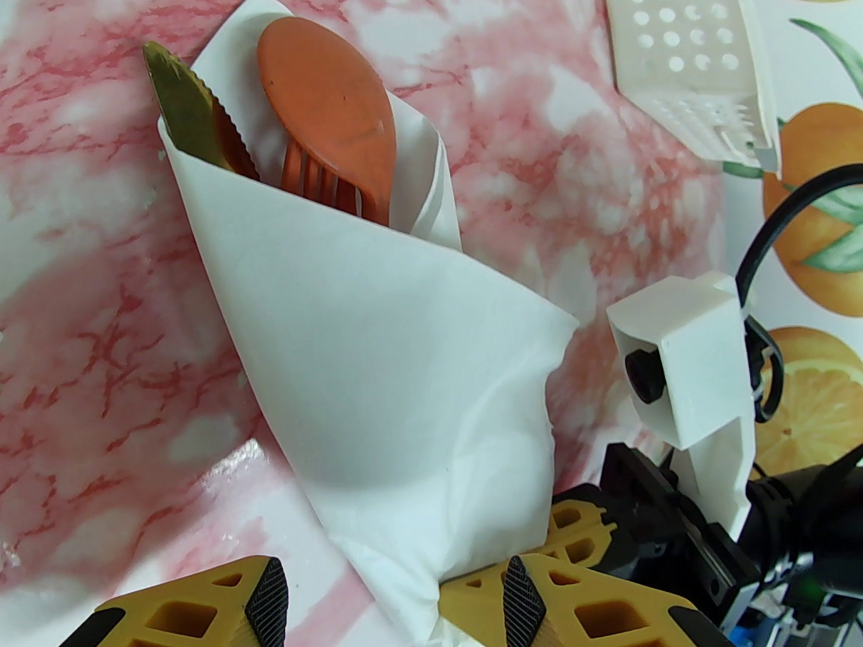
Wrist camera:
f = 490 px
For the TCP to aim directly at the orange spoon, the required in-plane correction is 0.3 in to the left and 3.5 in up.
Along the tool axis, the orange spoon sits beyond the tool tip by 1.7 in.
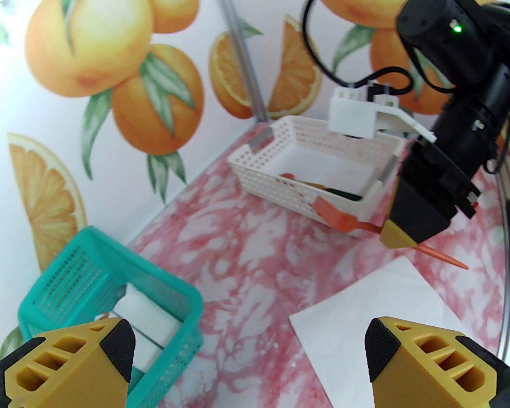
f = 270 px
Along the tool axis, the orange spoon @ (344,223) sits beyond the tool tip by 5.8 in.
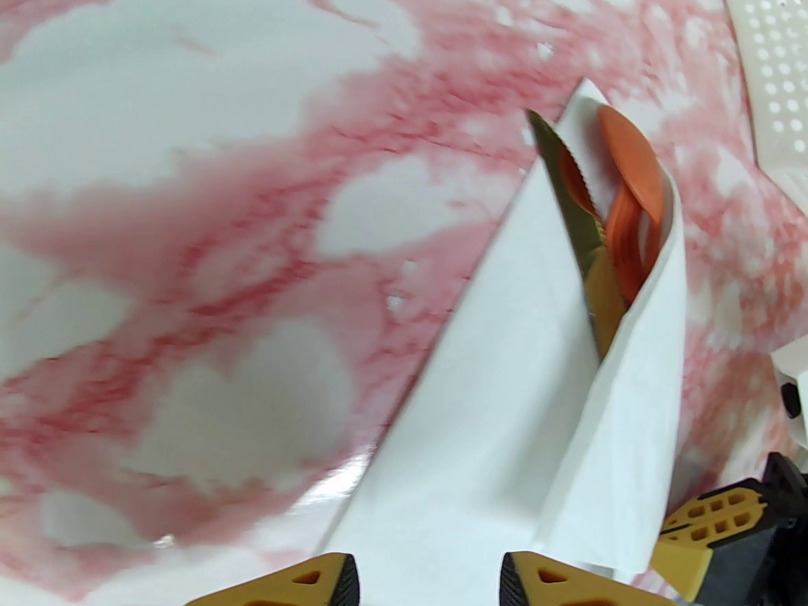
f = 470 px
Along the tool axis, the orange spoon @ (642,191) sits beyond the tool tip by 3.1 in.
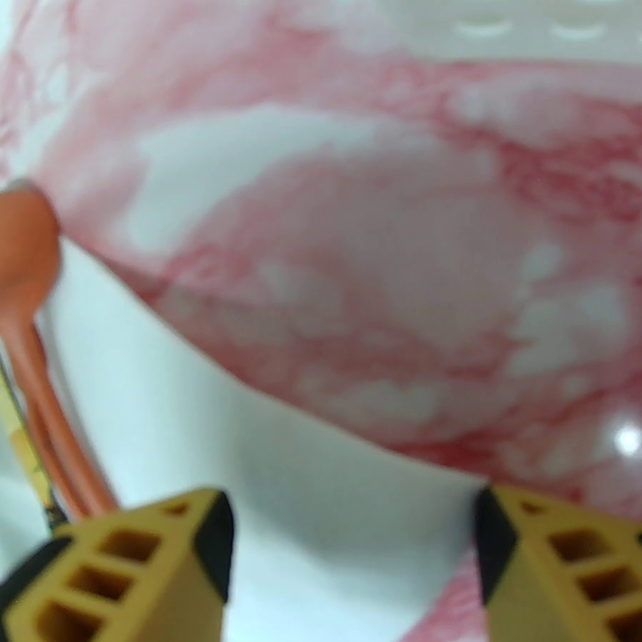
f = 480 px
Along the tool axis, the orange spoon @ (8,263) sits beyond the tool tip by 1.6 in.
